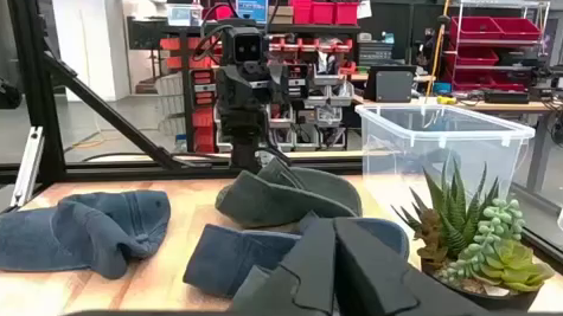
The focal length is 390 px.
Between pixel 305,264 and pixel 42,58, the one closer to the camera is pixel 305,264.
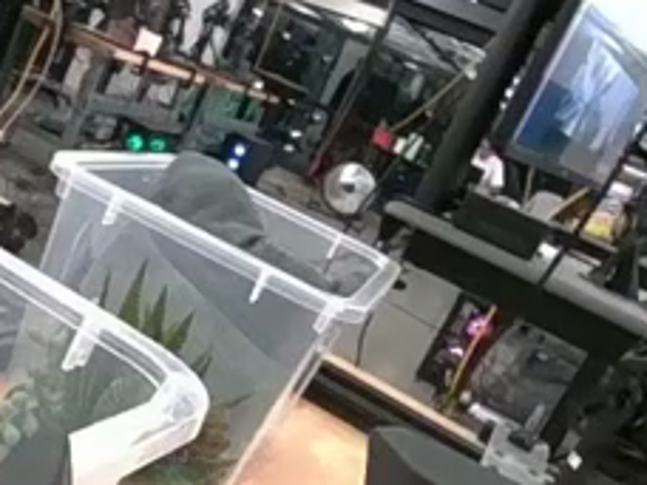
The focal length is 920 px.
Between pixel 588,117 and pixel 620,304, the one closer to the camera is pixel 620,304.
